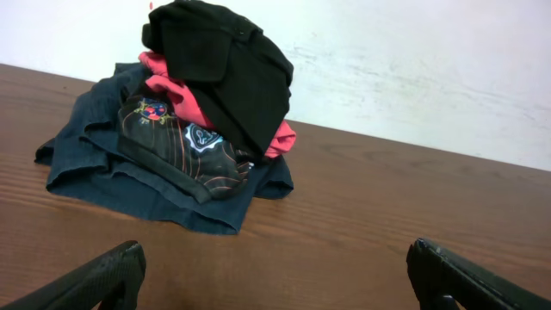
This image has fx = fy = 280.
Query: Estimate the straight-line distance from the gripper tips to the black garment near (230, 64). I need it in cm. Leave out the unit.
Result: 25.8
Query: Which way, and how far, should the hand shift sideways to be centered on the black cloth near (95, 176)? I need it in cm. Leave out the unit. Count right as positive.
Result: -20.3
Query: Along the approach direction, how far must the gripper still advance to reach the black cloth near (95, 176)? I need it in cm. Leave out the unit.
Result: 19.6
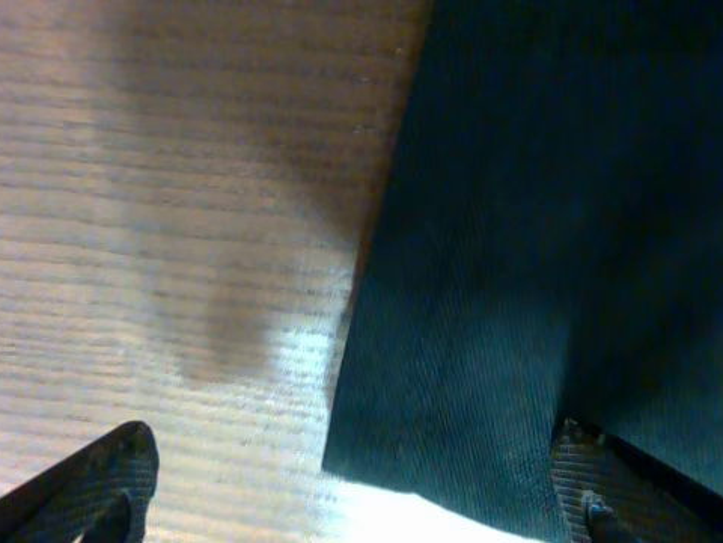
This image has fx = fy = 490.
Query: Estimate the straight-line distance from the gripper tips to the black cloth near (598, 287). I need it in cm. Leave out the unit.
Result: 5.5
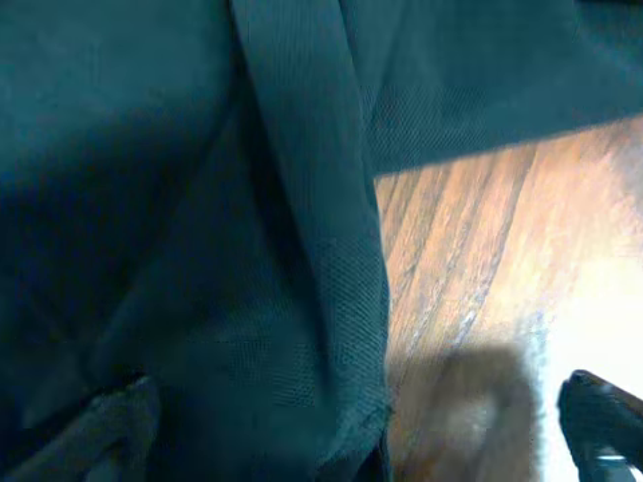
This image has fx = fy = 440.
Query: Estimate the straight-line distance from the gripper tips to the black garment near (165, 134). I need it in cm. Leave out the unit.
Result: 8.2
